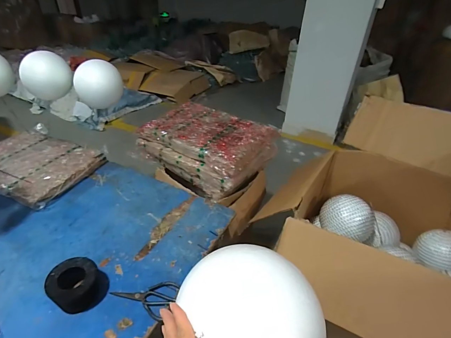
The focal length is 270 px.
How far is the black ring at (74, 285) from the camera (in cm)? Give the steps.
Endpoints: (71, 257), (71, 314)
Physical size ~ 14.0 cm
Apparent size = 314 - 257 = 57 px
Distance from the camera = focal length * physical size / apparent size = 270 * 14.0 / 57 = 66.3 cm
